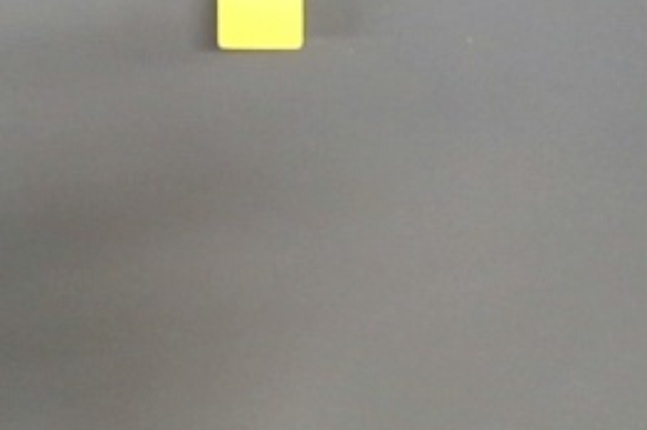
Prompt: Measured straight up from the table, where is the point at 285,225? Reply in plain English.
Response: The point at 285,225 is 0.0 in above the table.

